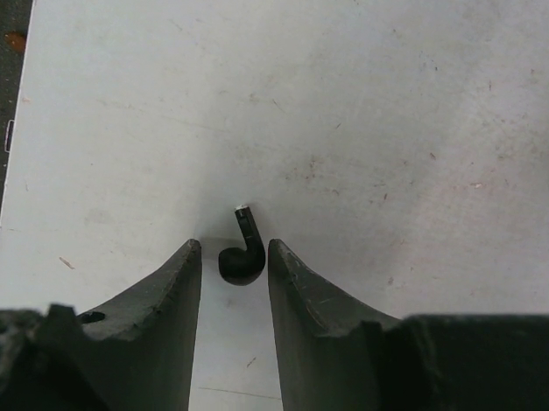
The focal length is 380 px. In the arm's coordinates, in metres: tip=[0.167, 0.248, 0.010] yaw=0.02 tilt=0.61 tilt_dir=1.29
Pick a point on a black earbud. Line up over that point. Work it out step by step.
Black earbud: pixel (240, 262)
Spot straight below the gripper: (230, 242)
Error right in the image ≈ 0.003 m
Error up in the image ≈ -0.007 m
Image right, in the arm's axes = (cos(yaw), sin(yaw)) = (cos(0.02), sin(0.02)) = (1.000, 0.020)
Image up, in the arm's axes = (-sin(yaw), cos(yaw)) = (-0.020, 1.000)
Move = error right · image right + error up · image up = 0.003 · (1.000, 0.020) + (-0.007) · (-0.020, 1.000) = (0.003, -0.007) m
Target = tip + move = (0.167, 0.248) + (0.003, -0.007) = (0.170, 0.241) m
Length of the move = √(0.003² + (-0.007)²) = 0.008 m
Already lined up (within 0.02 m)? 0.008 < 0.02, so yes
